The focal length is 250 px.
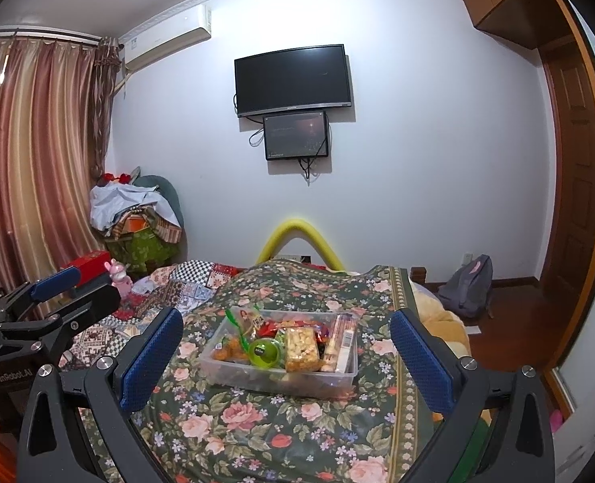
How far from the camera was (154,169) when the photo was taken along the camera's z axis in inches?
68.40

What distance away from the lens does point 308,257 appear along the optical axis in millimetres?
1750

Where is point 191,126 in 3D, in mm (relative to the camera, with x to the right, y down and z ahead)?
(-776, -861, 1578)

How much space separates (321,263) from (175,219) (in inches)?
43.52

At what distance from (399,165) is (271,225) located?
3.148 ft

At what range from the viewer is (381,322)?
21.42 inches

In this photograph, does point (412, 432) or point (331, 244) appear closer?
point (412, 432)

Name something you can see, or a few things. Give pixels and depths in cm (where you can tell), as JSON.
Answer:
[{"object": "grey backpack", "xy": [467, 287], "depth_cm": 123.8}, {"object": "green round cup", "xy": [265, 352], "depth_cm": 34.1}, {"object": "stick biscuit pack", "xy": [343, 343], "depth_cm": 37.1}, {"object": "puffed rice bar", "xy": [301, 349], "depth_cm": 33.9}, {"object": "clear plastic bin", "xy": [277, 377]}]

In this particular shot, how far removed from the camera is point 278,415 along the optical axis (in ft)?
1.035

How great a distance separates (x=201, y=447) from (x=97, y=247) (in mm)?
1820

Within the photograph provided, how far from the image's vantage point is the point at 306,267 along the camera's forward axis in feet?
3.176

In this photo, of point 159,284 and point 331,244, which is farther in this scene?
point 331,244

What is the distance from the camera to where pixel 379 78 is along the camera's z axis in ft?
4.149

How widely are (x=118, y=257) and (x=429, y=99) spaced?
2425mm

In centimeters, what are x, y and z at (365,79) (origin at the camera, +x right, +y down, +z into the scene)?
(44.4, -102.1, 128.5)

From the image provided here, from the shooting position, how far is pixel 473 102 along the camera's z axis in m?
1.164

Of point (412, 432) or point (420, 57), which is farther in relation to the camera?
point (420, 57)

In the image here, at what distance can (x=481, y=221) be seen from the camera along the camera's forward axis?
1.421 metres
